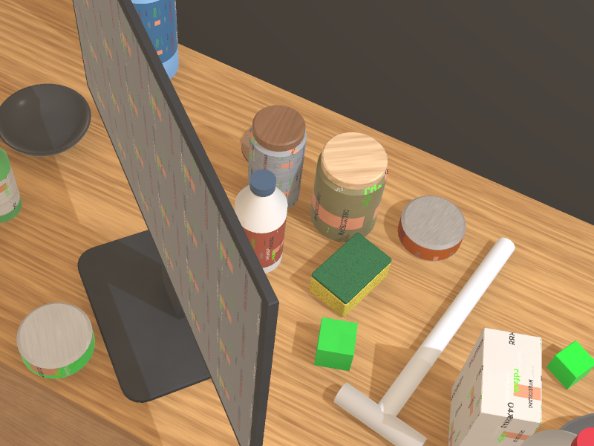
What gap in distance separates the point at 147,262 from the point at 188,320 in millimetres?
209

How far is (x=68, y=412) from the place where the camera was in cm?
166.4

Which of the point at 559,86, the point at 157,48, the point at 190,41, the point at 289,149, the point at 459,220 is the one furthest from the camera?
the point at 190,41

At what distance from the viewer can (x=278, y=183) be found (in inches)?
43.92

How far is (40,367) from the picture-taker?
993 millimetres

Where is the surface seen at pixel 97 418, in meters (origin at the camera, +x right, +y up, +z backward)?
(-0.227, -0.222, -1.009)

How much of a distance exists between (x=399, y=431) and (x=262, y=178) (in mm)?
322

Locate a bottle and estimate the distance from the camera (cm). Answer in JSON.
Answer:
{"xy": [263, 217], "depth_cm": 102.5}

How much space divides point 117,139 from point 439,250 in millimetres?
424

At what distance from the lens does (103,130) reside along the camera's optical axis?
123.2cm

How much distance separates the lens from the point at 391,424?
99.0cm

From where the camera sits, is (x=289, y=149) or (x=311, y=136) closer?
(x=289, y=149)

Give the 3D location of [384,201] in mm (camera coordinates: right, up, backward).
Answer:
(118, 29, -1198)

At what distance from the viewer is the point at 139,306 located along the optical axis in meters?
1.069

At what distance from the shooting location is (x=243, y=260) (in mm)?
603

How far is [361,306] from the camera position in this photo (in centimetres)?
110.4

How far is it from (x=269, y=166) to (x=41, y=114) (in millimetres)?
363

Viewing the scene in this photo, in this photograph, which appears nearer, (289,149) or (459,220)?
(289,149)
